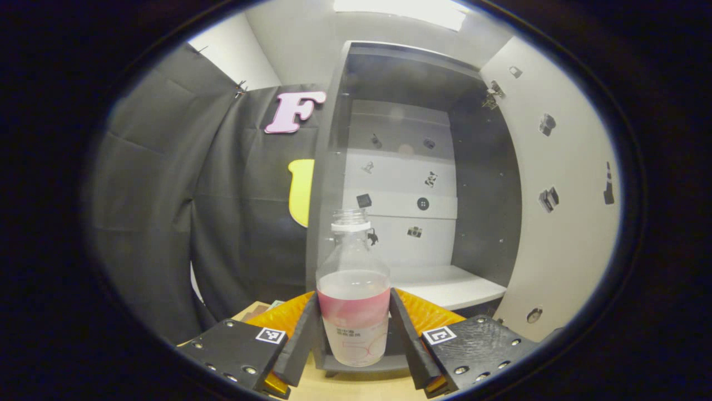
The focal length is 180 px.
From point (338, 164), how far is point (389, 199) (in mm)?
228

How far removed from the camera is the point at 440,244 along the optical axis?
0.501 meters

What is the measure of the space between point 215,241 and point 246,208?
0.887 ft

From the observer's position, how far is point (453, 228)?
50.5 cm

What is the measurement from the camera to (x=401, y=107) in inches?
22.29

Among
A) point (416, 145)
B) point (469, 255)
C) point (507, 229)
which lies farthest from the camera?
point (416, 145)

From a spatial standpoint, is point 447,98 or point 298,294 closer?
point 447,98

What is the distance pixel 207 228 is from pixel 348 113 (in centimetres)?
85.4

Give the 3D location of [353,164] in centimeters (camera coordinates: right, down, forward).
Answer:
(-0.5, -13.2, 53.7)

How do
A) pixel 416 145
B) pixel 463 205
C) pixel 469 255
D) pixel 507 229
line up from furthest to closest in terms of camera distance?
pixel 416 145 → pixel 463 205 → pixel 469 255 → pixel 507 229

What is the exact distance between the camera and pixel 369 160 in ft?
1.768

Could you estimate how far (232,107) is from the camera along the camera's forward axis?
766mm

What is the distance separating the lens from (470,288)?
0.284 meters

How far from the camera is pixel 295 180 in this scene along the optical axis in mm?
726

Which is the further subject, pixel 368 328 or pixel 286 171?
pixel 286 171

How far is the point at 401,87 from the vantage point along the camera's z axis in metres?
0.442

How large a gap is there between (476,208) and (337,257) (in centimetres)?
44.7

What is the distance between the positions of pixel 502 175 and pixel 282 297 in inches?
37.03

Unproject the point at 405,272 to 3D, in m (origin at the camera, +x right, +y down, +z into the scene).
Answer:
(0.142, 0.222, 0.450)

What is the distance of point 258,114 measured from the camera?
0.778 metres

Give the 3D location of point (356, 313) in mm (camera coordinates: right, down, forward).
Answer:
(1, 90, 104)

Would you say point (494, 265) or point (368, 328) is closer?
point (368, 328)

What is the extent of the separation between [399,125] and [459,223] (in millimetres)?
421
